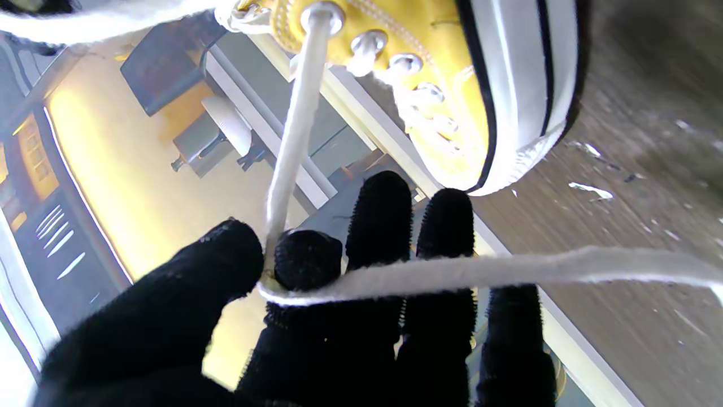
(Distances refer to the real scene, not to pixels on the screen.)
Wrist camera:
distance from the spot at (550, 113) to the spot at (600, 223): 0.090 meters
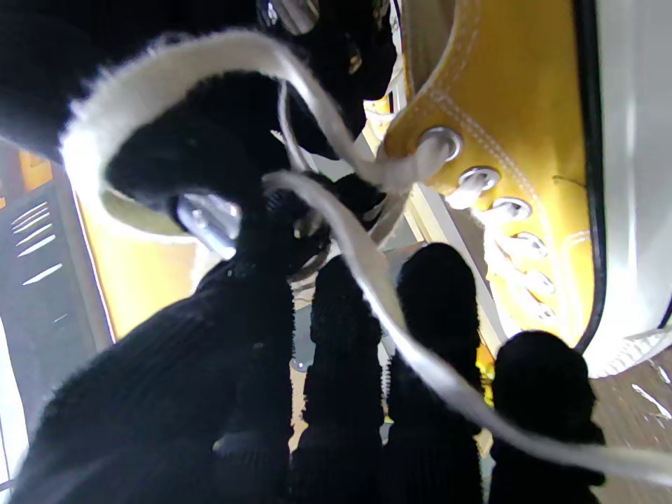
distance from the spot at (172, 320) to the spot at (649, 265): 0.118 meters
